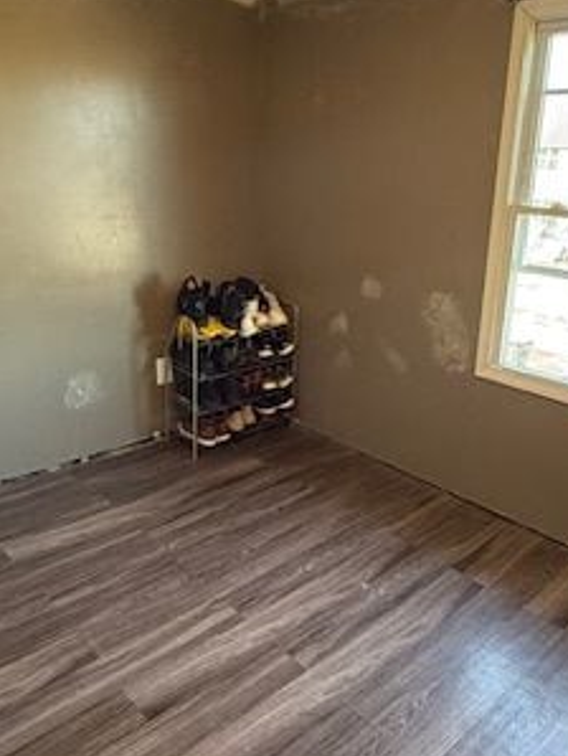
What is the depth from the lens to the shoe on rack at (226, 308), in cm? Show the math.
Edge pixels: (231, 280), (225, 328)
True size across the view ≈ 24.1 cm
Size in the image = √((231 - 225)² + (328 - 280)²) = 48 px
Focal length ≈ 630 px
Depth = focal length × true size / size in the image = 630 × 24.1 / 48 = 316.3 cm
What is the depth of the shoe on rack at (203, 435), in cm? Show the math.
Edge pixels: (174, 428), (231, 438)
True size across the view ≈ 29.7 cm
Size in the image = √((231 - 174)² + (438 - 428)²) = 58 px
Depth = focal length × true size / size in the image = 630 × 29.7 / 58 = 322.6 cm
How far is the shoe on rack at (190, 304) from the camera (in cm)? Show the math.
Edge pixels: (193, 275), (193, 324)
True size across the view ≈ 23.9 cm
Size in the image = 324 - 275 = 49 px
Depth = focal length × true size / size in the image = 630 × 23.9 / 49 = 307.3 cm
